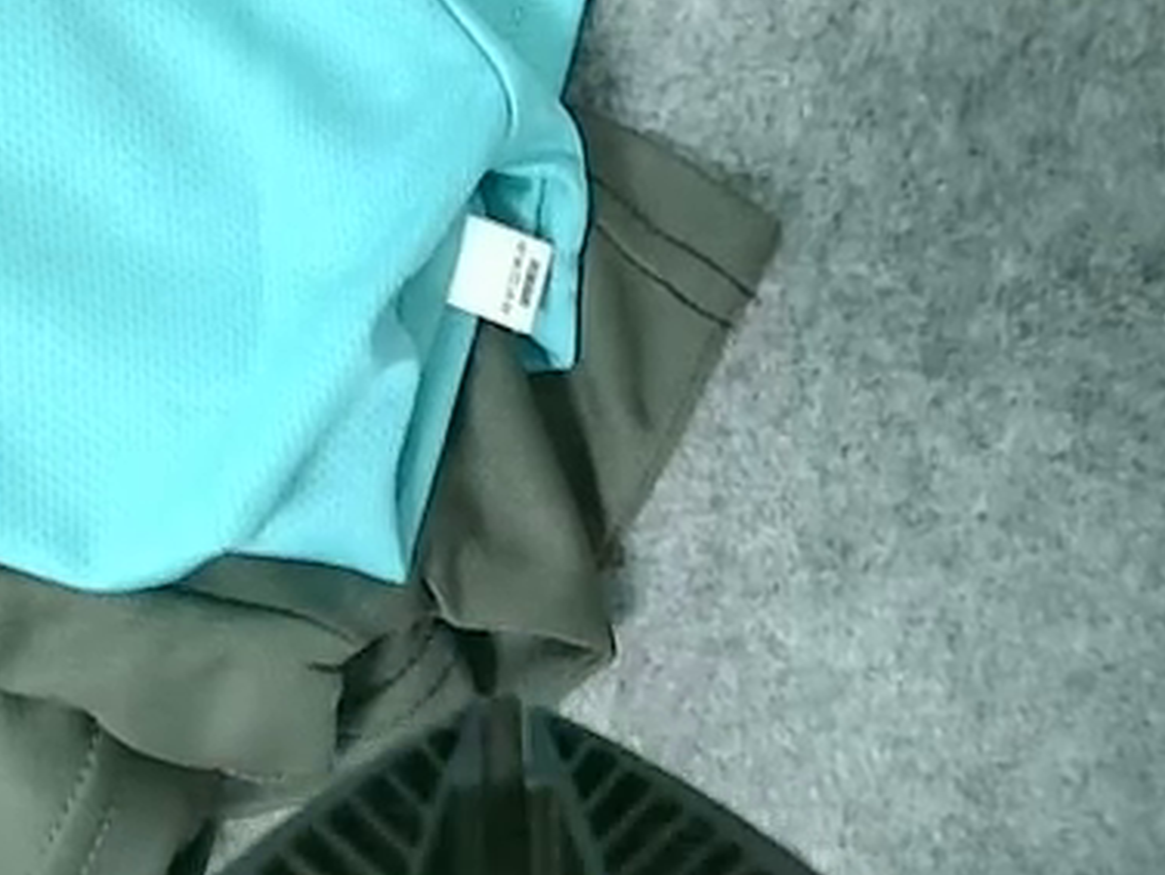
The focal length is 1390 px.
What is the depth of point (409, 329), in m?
0.19
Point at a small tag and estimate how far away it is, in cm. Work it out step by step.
Position in the image: (502, 267)
Opposite edges: (485, 318), (514, 230)
Span in pixels = √((514 − 485)² + (318 − 230)²) = 93 px
Physical span ≈ 1.3 cm
Depth = focal length × physical span ÷ span in pixels = 1390 × 1.3 ÷ 93 = 19.4 cm
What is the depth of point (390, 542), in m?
0.19
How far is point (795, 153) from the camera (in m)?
0.21
